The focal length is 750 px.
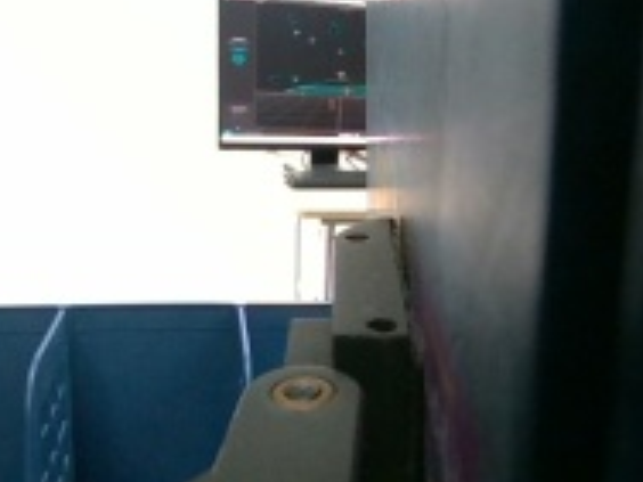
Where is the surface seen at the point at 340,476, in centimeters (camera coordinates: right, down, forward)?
(0.2, 2.2, 6.8)

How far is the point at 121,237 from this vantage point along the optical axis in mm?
1786

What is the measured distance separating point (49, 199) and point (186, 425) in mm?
1439

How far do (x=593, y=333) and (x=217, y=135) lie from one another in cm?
178.6

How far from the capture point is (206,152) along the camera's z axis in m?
1.83

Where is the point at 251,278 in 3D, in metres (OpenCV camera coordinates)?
(-0.175, 0.100, 1.941)

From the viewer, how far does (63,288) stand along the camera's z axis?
176.0 centimetres

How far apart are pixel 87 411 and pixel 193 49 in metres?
1.50

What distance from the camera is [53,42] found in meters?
1.65

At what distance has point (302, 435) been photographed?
75 mm

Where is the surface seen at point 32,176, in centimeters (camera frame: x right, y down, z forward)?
(-62.2, -13.8, 168.2)

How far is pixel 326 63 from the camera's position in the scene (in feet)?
6.01

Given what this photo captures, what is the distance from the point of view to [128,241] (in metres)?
1.80

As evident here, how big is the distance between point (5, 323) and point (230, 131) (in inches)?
57.06

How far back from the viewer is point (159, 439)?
37.9 cm

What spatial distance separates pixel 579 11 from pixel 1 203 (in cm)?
177.0

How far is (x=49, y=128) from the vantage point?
5.504ft
